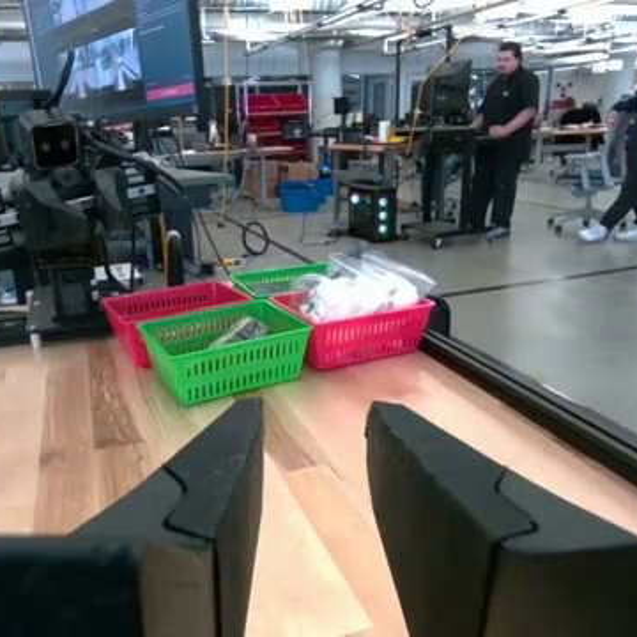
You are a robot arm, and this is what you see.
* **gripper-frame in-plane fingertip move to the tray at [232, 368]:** left by 37mm, then down by 177mm
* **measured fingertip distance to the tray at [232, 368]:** 437mm
